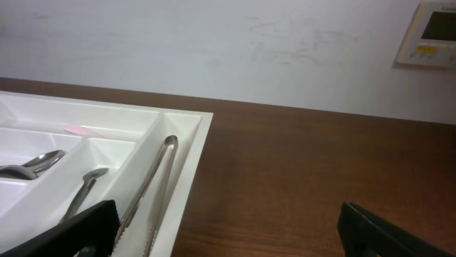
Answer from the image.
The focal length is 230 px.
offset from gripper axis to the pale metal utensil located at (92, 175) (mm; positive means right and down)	[-200, 136]
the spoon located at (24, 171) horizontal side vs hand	left
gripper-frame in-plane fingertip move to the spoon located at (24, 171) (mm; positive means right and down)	[-296, 126]
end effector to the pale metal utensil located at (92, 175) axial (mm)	209
